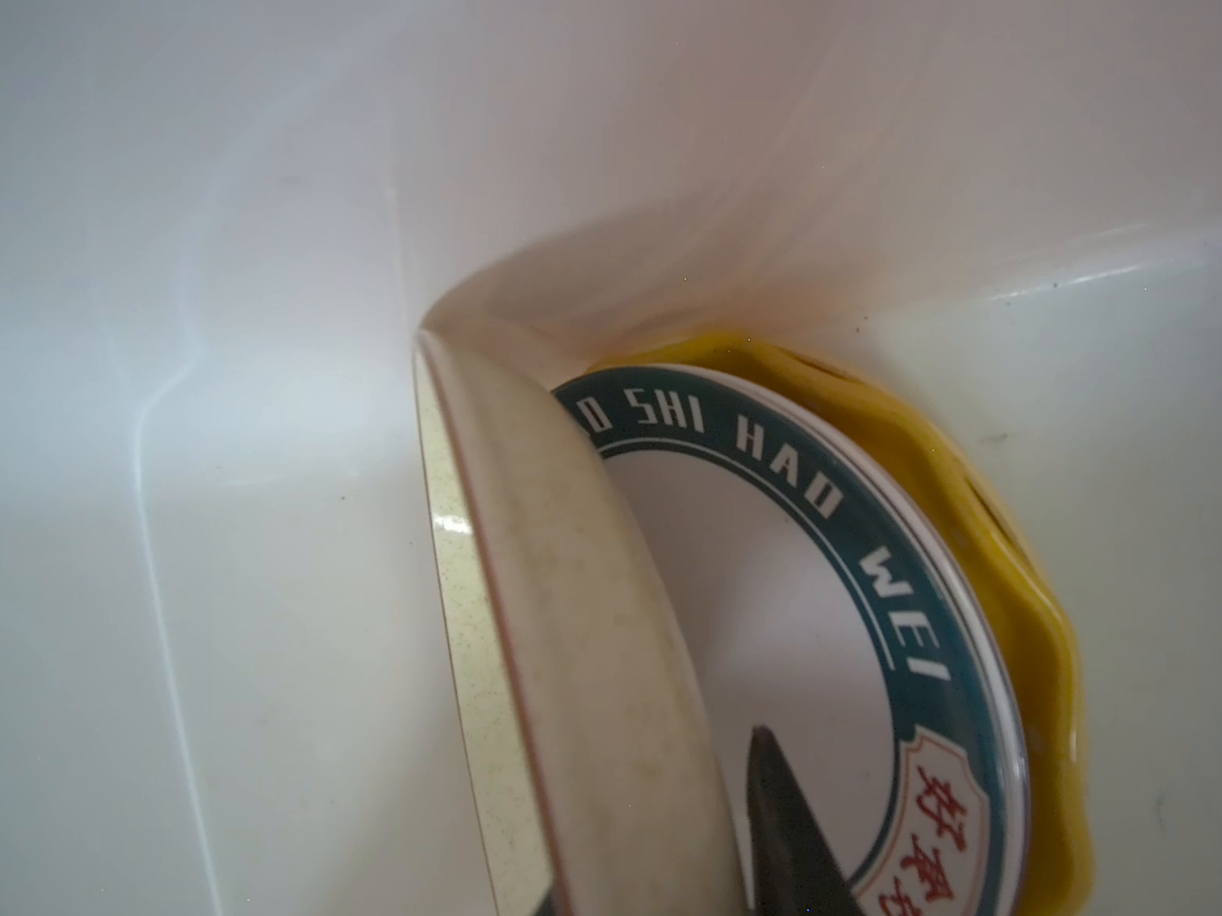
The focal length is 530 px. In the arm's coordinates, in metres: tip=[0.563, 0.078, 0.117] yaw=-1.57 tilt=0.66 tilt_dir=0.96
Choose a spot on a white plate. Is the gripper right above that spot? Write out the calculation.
White plate: pixel (791, 585)
Where the gripper would land: (798, 652)
Gap right in the image ≈ -0.001 m
Gap up in the image ≈ 0.018 m
Image right, in the arm's axes = (cos(yaw), sin(yaw)) = (cos(-1.57), sin(-1.57)) = (0.001, -1.000)
Image up, in the arm's axes = (-sin(yaw), cos(yaw)) = (1.000, 0.001)
Move = gap right * image right + gap up * image up = -0.001 * (0.001, -1.000) + 0.018 * (1.000, 0.001) = (0.018, 0.001) m
Goal = tip + move = (0.563, 0.078) + (0.018, 0.001) = (0.581, 0.079) m
Distance to move = sqrt(0.018^2 + 0.001^2) = 0.018 m
Lined up (within 0.02 m)? 0.018 < 0.02, so yes
